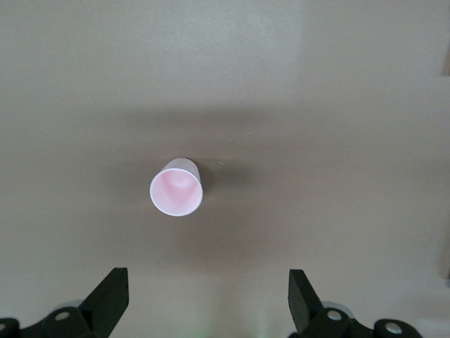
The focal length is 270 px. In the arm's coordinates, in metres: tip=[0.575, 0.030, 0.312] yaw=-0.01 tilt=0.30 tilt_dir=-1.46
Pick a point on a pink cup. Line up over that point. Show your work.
Pink cup: at (176, 188)
Where the gripper would land: (213, 137)
Offset right in the picture: about -0.066 m
Offset up in the picture: about -0.082 m
Picture right, in the arm's axes = (cos(yaw), sin(yaw)) = (cos(-0.01), sin(-0.01)) = (1.000, -0.010)
Picture up, in the arm's axes = (-sin(yaw), cos(yaw)) = (0.010, 1.000)
Move = offset right * picture right + offset up * picture up = -0.066 * (1.000, -0.010) + (-0.082) * (0.010, 1.000) = (-0.067, -0.081) m
New position = tip + move = (0.575, 0.030) + (-0.067, -0.081) = (0.508, -0.051) m
Distance to move = sqrt((-0.067)^2 + (-0.081)^2) = 0.105 m
Already lined up (within 0.02 m)? 0.105 >= 0.02, so no
